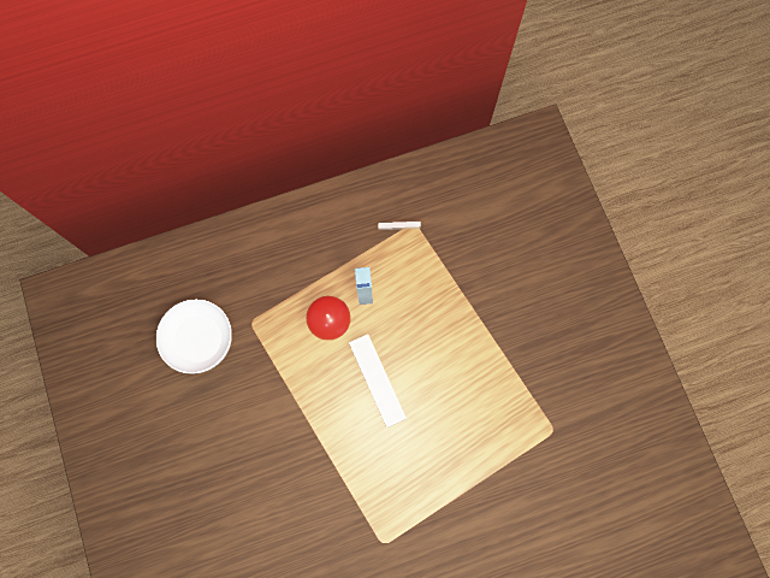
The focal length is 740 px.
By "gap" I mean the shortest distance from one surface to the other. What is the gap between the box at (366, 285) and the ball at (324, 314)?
1.9 centimetres

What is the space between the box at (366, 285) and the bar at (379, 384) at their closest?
5.1 centimetres

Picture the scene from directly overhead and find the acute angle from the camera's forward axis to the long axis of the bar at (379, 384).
24 deg

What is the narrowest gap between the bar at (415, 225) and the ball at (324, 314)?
13.5 centimetres

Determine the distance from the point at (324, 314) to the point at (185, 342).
22.5 centimetres

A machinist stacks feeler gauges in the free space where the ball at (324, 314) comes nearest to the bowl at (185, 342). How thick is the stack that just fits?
11.3 centimetres

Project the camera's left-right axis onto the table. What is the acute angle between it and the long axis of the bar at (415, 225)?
3 deg

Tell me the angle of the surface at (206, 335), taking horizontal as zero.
0 deg

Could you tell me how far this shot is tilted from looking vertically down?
14 deg

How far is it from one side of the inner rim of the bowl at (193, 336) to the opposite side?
10.8 centimetres

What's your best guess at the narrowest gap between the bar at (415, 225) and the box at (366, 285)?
9.1 centimetres

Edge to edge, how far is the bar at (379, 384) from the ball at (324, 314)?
1.5 centimetres

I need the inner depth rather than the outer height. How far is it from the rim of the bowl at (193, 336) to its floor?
2.5 centimetres

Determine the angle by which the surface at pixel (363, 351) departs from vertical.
90 deg

